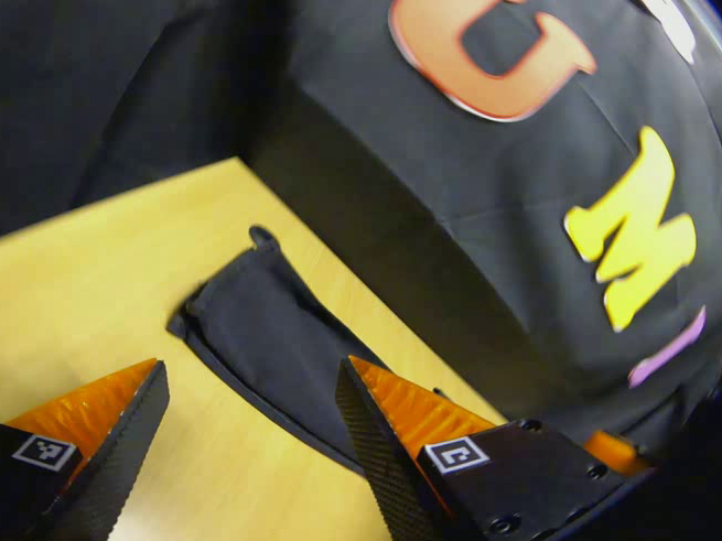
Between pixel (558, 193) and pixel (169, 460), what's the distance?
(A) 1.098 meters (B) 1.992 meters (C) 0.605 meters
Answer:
(C) 0.605 meters
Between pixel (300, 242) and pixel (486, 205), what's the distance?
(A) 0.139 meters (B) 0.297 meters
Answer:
(B) 0.297 meters
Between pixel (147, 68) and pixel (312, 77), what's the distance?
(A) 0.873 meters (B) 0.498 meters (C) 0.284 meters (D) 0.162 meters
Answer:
(C) 0.284 meters
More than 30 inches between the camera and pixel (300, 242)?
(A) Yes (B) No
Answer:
(B) No
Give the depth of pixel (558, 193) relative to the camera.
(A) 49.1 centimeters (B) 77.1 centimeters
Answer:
(A) 49.1 centimeters
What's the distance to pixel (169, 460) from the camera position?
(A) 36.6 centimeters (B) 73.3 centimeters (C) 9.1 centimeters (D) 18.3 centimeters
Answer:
(D) 18.3 centimeters
